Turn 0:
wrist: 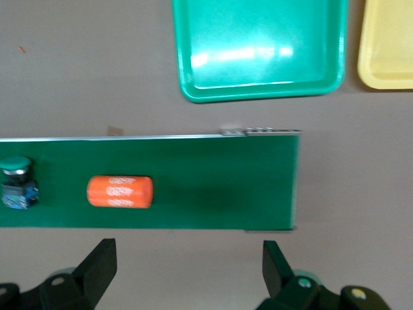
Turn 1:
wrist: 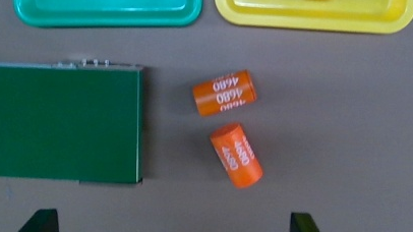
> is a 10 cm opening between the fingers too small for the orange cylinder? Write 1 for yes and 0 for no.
0
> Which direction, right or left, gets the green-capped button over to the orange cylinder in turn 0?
Right
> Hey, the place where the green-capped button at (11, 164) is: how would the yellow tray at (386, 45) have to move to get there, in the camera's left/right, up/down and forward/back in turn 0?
Left: 56.4 cm / down: 18.2 cm / back: 1.2 cm
